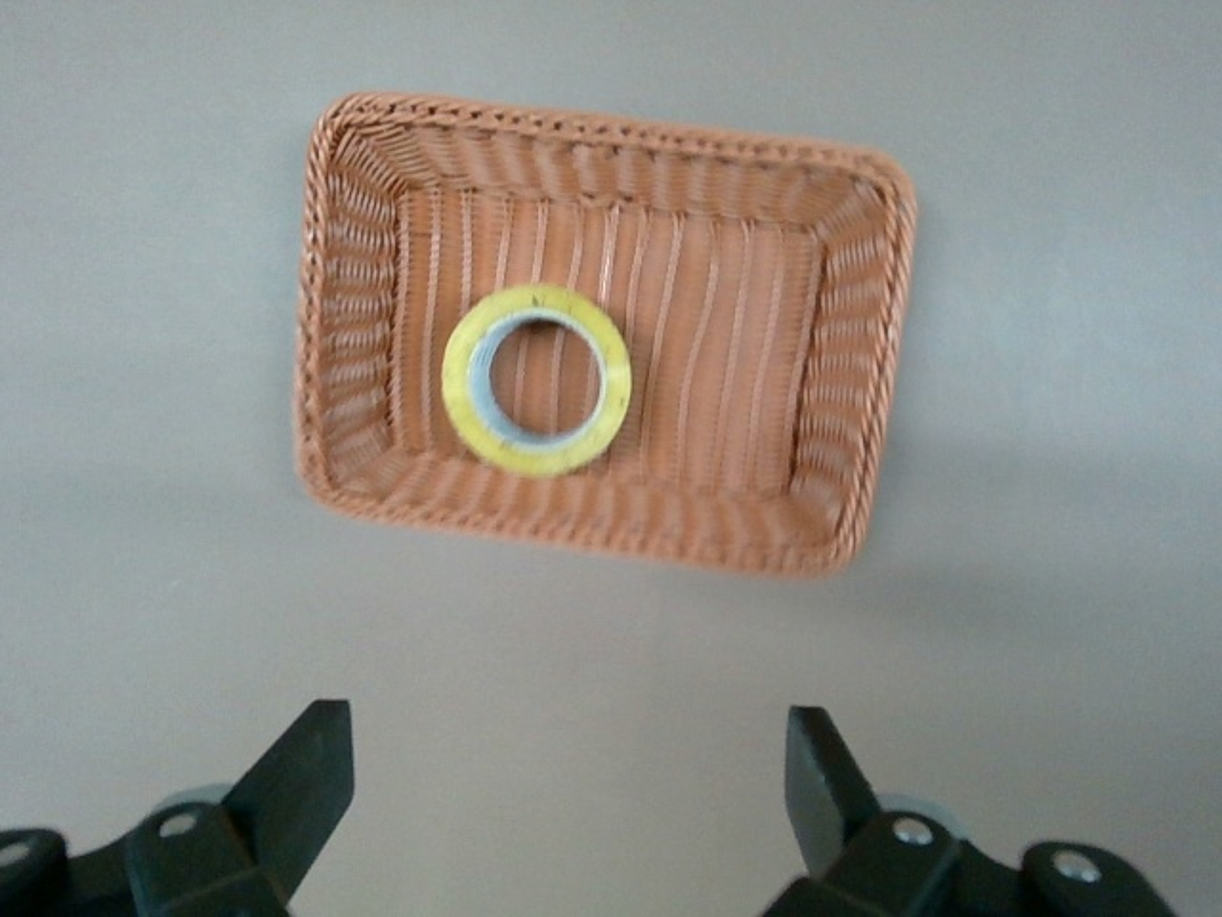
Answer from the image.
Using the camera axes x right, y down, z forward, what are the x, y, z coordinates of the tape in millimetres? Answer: (-54, -8, 451)
